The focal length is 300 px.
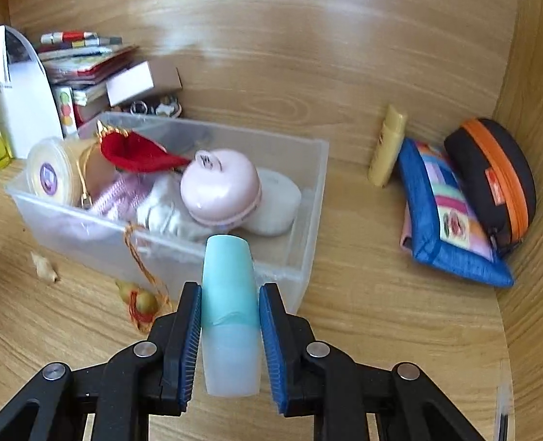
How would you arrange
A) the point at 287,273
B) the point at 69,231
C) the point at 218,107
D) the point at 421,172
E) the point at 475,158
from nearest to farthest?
1. the point at 287,273
2. the point at 69,231
3. the point at 475,158
4. the point at 421,172
5. the point at 218,107

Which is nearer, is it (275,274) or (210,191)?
(275,274)

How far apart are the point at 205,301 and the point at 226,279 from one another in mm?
13

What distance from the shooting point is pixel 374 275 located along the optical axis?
0.26 metres

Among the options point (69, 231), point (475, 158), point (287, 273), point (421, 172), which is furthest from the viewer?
point (421, 172)

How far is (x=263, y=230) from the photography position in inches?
10.28

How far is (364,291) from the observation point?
0.813 feet

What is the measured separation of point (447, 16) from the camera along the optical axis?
247mm

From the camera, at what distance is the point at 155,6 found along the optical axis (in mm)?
298

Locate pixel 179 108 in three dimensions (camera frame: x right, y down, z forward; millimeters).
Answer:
(-116, -147, 359)

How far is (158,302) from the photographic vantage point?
20.8cm

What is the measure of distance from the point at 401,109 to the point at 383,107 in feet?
0.13

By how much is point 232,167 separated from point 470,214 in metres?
0.23

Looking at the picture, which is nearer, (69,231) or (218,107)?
(69,231)

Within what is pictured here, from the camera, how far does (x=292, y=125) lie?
0.39 m

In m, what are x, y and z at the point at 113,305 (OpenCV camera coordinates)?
(-0.121, 0.068, 0.205)

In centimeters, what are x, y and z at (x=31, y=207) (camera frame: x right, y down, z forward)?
(-19.1, -1.1, 18.4)

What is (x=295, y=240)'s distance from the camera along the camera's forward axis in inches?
11.04

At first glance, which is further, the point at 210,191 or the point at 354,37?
the point at 354,37

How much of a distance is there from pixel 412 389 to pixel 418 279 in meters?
0.23

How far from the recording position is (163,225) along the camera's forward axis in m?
0.21

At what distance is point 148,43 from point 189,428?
1.427ft

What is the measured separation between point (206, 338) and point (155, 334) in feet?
0.08
